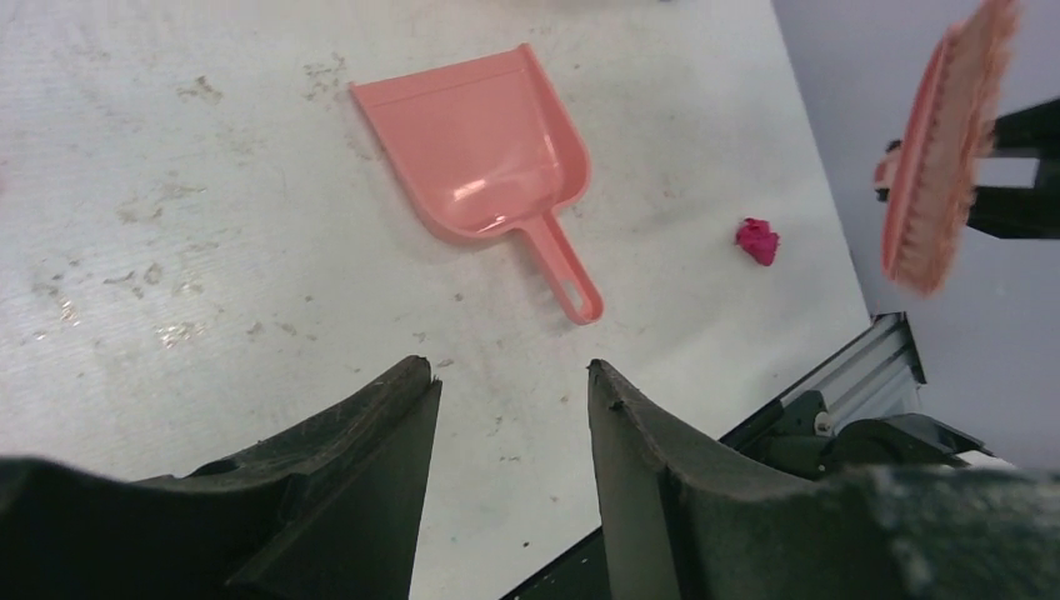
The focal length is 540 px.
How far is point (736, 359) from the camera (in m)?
0.494
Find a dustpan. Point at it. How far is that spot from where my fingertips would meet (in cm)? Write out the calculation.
Where the fingertips would meet: pixel (508, 368), depth ≈ 14.9 cm
Dustpan: pixel (481, 150), depth ≈ 38.1 cm
Forward = object depth − fingertip depth = 38.1 − 14.9 = 23.2 cm
Right of the fingertips ≈ -2.7 cm
Down from the fingertips ≈ -12.7 cm
Straight-line distance = √(forward² + right² + down²) = √(23.2² + (-2.7)² + (-12.7)²) = 26.6 cm
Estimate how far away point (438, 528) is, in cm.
33.5
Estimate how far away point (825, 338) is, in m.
0.571
